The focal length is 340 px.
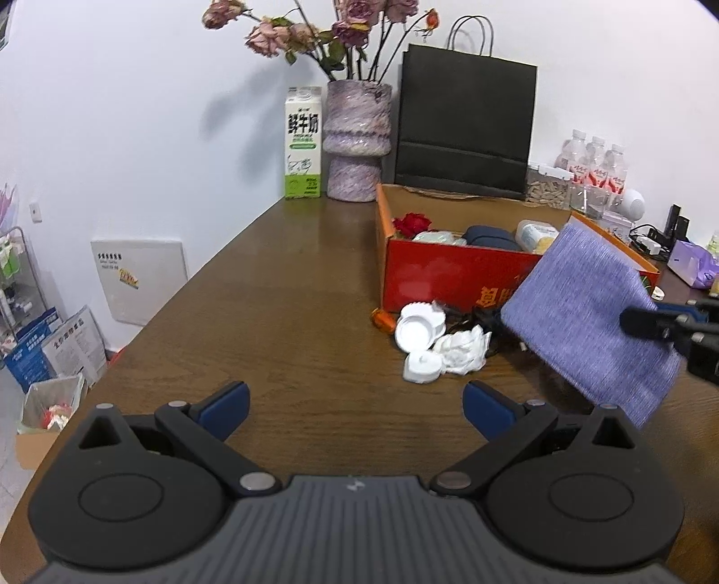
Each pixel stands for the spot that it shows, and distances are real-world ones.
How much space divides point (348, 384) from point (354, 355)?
0.103 feet

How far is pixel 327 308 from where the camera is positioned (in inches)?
12.14

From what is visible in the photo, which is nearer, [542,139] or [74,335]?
[542,139]

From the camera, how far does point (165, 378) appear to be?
8.53 inches

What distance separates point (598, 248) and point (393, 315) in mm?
182

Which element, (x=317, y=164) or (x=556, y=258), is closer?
(x=556, y=258)

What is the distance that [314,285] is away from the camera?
0.347 meters

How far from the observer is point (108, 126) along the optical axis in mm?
683

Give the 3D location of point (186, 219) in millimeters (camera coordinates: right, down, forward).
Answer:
(-465, -223, 815)

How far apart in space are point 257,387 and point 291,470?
0.231 ft

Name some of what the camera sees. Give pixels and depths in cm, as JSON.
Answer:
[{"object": "white wall", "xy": [134, 112], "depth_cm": 66.4}, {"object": "brown wooden table", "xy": [269, 314], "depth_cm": 29.6}]

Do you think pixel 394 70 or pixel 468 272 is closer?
pixel 468 272

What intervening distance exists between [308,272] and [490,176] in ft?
1.387

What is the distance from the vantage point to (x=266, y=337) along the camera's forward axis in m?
0.267

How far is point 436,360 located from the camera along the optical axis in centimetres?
23.1

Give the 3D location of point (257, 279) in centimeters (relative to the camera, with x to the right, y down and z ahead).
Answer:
(-10.8, -2.3, 35.2)

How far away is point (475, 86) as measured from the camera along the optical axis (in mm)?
495

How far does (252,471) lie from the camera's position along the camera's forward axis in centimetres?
6.3
